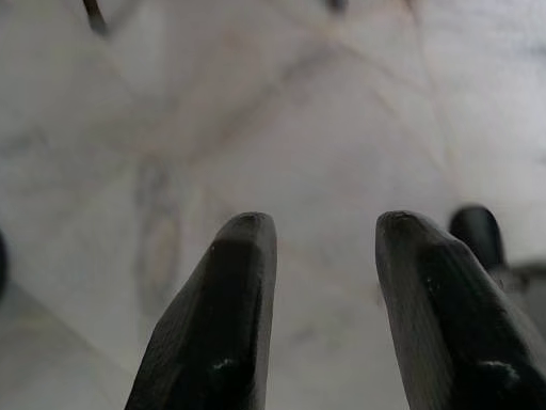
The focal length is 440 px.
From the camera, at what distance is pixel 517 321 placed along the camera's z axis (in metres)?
0.060

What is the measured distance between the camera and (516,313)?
0.206 ft

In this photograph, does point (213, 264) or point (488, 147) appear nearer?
point (213, 264)

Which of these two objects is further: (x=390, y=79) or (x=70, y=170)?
(x=70, y=170)

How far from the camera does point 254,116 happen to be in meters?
0.687

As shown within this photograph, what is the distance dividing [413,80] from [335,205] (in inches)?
8.64

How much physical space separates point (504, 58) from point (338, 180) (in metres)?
0.301

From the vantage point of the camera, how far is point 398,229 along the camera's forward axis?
85 millimetres

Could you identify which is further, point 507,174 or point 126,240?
point 126,240

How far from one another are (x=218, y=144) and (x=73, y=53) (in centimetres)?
37.0

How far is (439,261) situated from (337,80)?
622 millimetres

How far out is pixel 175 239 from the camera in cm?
70.4

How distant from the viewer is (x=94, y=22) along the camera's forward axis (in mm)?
822

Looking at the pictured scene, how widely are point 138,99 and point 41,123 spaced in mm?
207

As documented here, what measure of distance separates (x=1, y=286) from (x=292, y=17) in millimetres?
729

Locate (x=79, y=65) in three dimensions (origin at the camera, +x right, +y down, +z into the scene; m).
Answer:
(-0.364, -0.263, 0.828)

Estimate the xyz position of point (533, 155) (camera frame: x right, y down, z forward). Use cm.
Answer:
(37.0, -7.0, 59.4)

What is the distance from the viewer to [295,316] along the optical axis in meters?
0.648

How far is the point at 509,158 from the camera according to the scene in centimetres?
60.0

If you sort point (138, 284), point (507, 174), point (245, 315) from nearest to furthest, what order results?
point (245, 315)
point (507, 174)
point (138, 284)

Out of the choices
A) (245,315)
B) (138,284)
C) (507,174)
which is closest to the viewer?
(245,315)

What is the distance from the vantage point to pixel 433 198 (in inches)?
24.30

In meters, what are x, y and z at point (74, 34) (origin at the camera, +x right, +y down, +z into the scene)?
(-0.377, -0.324, 0.833)
